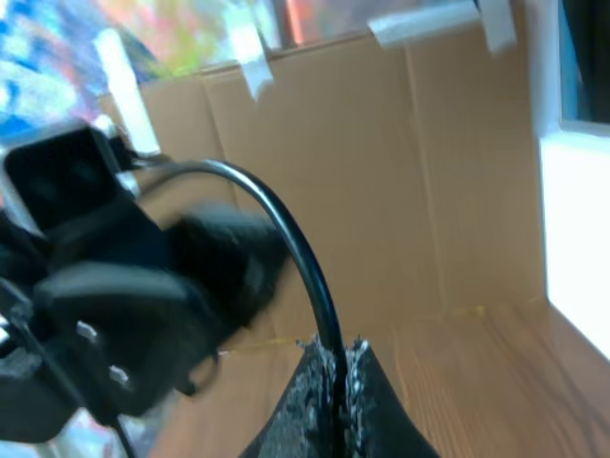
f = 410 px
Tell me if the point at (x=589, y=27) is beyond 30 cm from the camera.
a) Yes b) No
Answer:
a
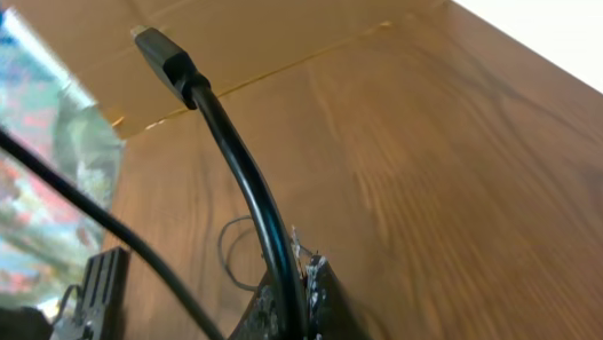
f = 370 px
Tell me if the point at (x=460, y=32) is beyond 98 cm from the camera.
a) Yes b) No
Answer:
b
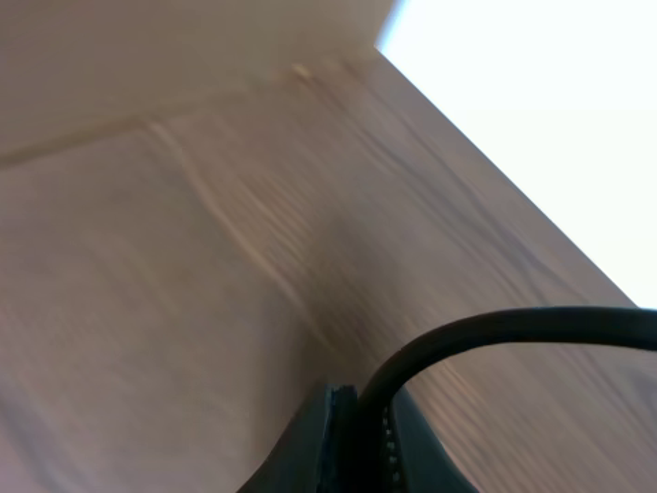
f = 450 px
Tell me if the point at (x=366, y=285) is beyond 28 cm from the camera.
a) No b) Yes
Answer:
b
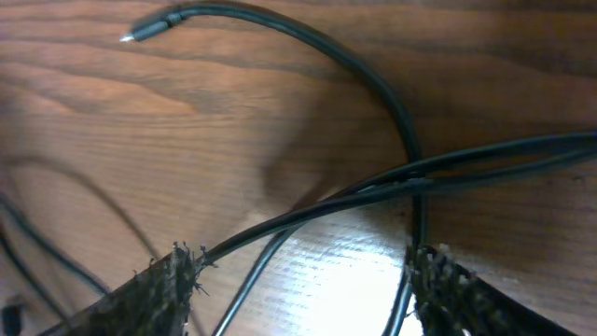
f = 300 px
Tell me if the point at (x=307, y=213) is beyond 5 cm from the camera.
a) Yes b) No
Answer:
a
